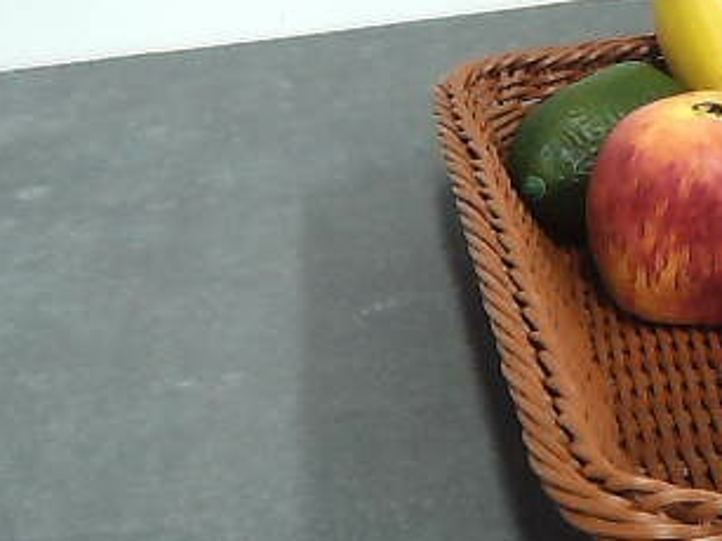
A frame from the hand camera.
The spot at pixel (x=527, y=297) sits 27.9 centimetres from the camera.
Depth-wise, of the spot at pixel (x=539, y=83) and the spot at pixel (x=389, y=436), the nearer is the spot at pixel (x=389, y=436).
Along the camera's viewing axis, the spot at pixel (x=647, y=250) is 33.1 centimetres out.
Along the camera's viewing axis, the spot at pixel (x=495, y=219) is 32.3 centimetres out.
